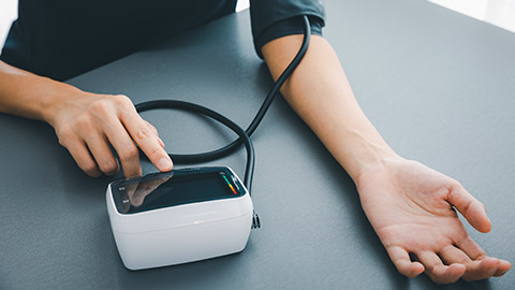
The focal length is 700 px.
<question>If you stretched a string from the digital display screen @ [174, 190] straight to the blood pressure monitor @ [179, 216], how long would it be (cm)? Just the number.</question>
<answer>3.9</answer>
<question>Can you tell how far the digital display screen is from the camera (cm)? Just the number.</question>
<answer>63.3</answer>
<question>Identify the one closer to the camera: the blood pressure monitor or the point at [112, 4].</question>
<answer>blood pressure monitor</answer>
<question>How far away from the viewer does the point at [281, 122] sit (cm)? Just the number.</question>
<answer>78.3</answer>
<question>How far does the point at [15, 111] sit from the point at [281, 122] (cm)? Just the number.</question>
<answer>29.3</answer>
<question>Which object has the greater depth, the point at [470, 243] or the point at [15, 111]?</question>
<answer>point at [15, 111]</answer>
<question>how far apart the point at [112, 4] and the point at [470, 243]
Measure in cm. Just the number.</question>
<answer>54.2</answer>
